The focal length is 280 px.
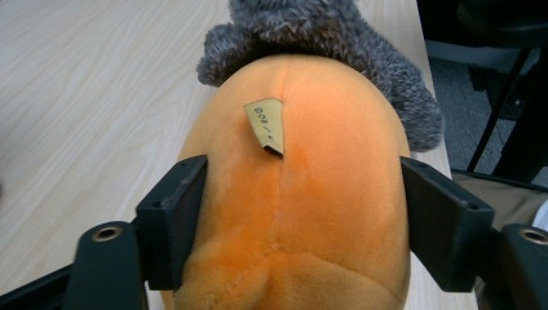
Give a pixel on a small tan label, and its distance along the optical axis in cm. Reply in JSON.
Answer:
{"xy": [266, 124], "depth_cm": 7.6}

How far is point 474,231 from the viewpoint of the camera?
0.208 feet

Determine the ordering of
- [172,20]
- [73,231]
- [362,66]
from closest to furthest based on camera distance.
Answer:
[362,66] → [73,231] → [172,20]

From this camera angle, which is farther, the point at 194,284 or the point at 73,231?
the point at 73,231

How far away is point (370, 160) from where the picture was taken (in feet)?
0.247

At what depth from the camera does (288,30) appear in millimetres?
95

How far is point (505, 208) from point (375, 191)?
32.1 cm

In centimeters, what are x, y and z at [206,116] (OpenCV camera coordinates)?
(-2.4, -1.4, 10.0)

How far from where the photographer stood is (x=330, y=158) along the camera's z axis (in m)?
0.073

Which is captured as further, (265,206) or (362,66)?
(362,66)

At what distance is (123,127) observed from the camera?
247mm

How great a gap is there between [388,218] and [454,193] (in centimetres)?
1.7

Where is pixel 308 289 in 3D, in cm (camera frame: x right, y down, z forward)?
(0.7, 3.0, 6.1)

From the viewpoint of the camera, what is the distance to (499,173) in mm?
453

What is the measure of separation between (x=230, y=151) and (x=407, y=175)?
0.052 meters

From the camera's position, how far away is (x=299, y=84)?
0.277ft

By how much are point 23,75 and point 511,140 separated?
63.6cm

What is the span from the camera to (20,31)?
0.359 metres
